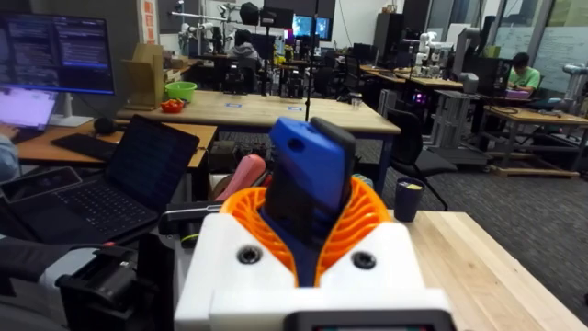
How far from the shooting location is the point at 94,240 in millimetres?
696

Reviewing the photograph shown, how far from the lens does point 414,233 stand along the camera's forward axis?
0.84 metres

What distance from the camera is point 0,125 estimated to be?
54.14 inches

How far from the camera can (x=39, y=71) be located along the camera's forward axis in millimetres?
1438
